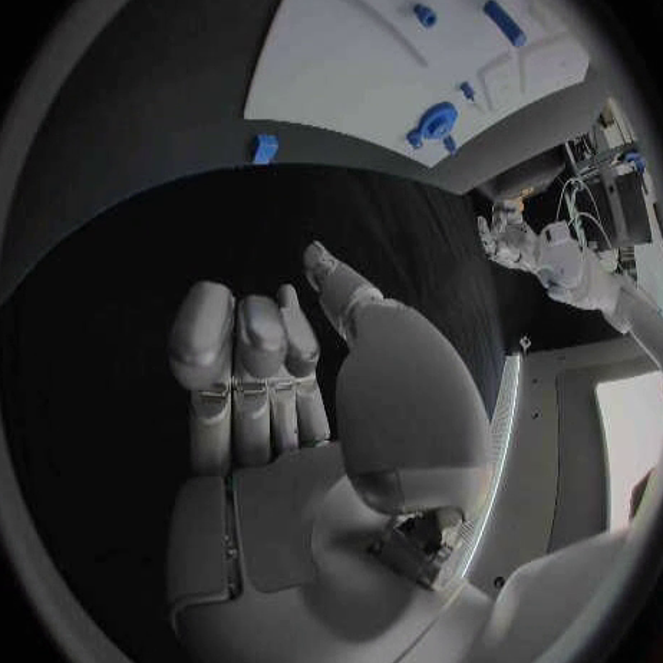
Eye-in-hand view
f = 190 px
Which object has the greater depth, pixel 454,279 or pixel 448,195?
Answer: Pixel 448,195
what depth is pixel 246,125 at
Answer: 0.137 meters
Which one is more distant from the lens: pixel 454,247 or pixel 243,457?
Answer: Pixel 454,247
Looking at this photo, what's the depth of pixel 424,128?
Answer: 0.197 meters
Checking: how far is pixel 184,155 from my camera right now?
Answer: 0.126 meters
